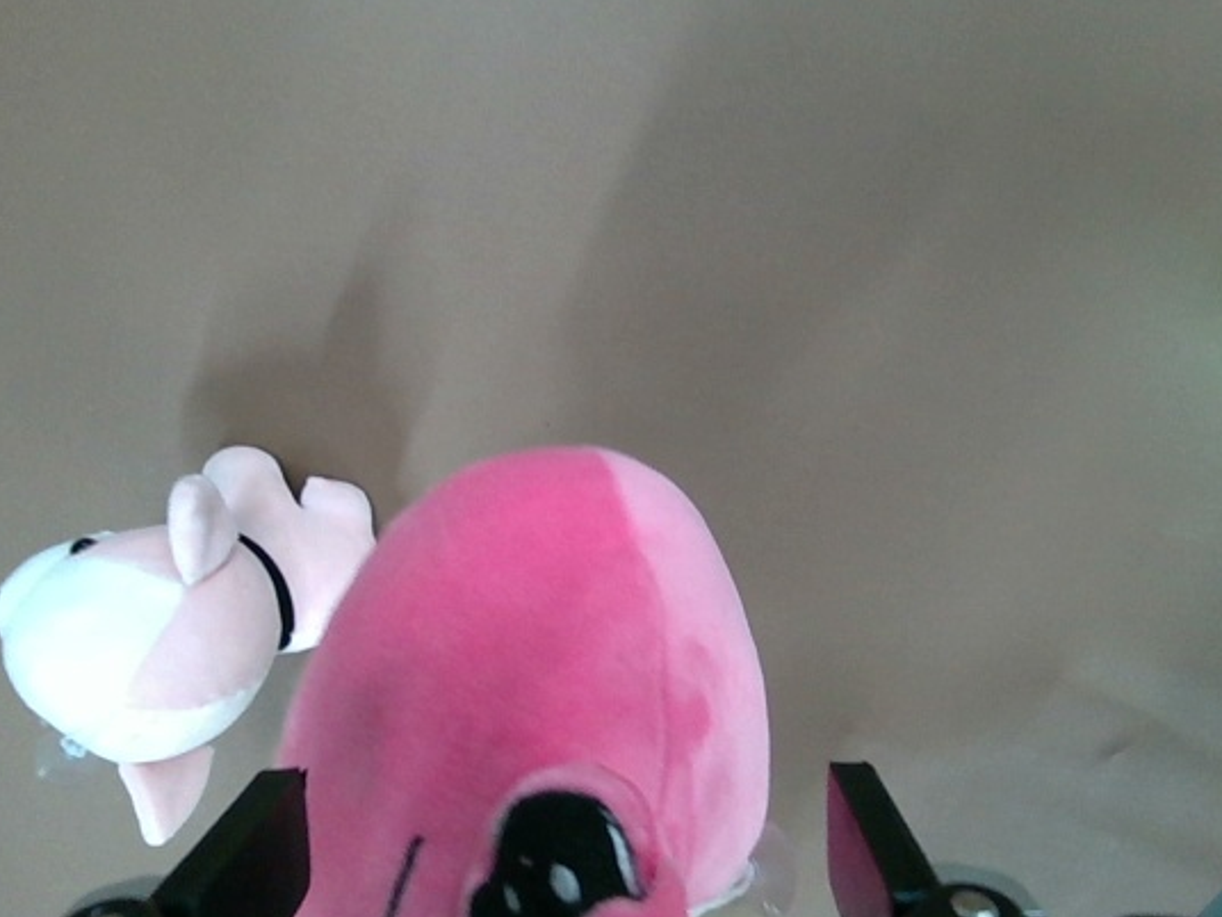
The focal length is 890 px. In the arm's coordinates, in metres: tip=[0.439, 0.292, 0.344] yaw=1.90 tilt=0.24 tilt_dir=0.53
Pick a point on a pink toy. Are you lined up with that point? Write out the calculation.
Pink toy: pixel (525, 728)
Where the gripper would land: (567, 672)
Gap right in the image ≈ -0.010 m
Gap up in the image ≈ -0.007 m
Image right, in the arm's axes = (cos(yaw), sin(yaw)) = (cos(1.90), sin(1.90)) = (-0.323, 0.946)
Image up, in the arm's axes = (-sin(yaw), cos(yaw)) = (-0.946, -0.323)
Move = gap right * image right + gap up * image up = -0.010 * (-0.323, 0.946) + (-0.007) * (-0.946, -0.323) = (0.010, -0.007) m
New position = tip + move = (0.439, 0.292) + (0.010, -0.007) = (0.449, 0.285) m
Length of the move = sqrt(0.010^2 + (-0.007)^2) = 0.012 m
Lined up (within 0.02 m)? 0.012 < 0.02, so yes
